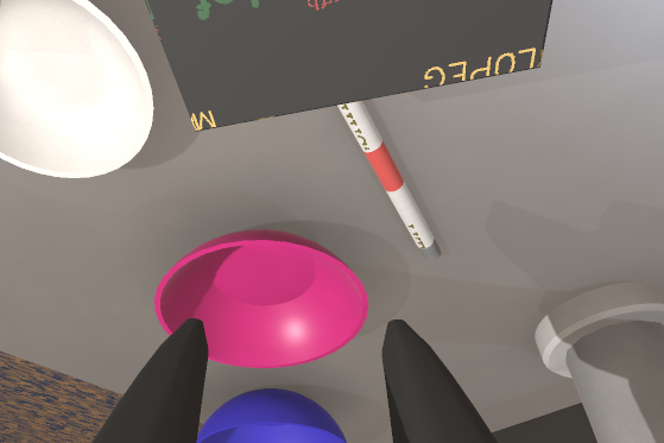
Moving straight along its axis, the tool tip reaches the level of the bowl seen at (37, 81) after 123 mm.
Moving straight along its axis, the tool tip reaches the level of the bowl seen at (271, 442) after 132 mm.
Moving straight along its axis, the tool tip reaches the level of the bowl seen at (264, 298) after 133 mm.
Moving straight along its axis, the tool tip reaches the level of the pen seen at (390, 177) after 123 mm.
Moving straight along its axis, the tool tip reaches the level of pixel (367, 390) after 146 mm.
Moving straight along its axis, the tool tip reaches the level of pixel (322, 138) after 132 mm.
